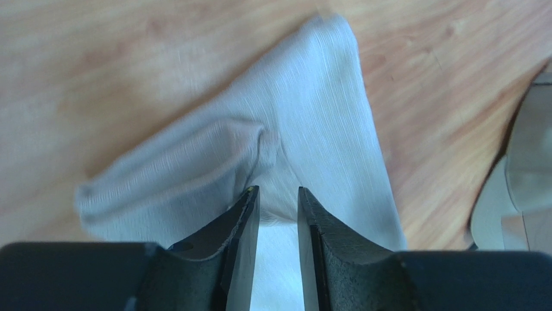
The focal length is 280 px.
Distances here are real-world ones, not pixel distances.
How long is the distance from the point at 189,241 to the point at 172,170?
0.207 feet

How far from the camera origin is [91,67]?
0.107 meters

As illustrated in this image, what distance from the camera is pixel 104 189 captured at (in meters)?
0.120

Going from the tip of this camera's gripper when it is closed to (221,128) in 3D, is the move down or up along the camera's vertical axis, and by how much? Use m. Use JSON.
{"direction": "up", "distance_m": 0.033}

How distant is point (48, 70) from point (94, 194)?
51 millimetres

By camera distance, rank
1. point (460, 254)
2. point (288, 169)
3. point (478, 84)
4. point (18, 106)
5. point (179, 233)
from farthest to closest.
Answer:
point (478, 84), point (288, 169), point (179, 233), point (18, 106), point (460, 254)

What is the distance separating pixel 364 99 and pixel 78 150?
0.162 meters

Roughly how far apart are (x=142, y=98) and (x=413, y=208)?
279 millimetres

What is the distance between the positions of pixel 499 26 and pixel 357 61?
0.662 ft

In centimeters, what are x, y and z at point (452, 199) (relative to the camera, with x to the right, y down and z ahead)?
(21.6, 5.1, 34.8)

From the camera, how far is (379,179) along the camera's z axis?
0.224 m

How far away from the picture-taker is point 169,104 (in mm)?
127

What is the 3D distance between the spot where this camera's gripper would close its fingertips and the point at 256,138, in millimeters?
32

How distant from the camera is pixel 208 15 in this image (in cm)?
12.4

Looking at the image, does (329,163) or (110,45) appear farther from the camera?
(329,163)

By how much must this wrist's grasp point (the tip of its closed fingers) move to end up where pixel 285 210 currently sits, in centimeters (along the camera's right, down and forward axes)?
(0.4, 1.5, 3.4)

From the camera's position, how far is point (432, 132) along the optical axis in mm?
265

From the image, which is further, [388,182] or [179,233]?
[388,182]

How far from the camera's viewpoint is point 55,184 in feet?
0.373

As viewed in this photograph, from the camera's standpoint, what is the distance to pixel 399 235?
0.264 meters

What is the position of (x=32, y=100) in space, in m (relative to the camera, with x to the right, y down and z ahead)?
(-0.090, -0.021, 0.101)

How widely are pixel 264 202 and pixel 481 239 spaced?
0.403 meters

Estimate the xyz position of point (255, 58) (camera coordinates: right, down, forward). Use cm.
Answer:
(-1.3, -5.1, 14.3)

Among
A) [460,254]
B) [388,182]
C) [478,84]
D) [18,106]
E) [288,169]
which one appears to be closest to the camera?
[460,254]

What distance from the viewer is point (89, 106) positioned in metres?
0.111

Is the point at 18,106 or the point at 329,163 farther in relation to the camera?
the point at 329,163

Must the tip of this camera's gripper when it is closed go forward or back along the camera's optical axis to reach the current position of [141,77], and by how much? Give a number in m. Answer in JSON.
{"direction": "back", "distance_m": 0.032}
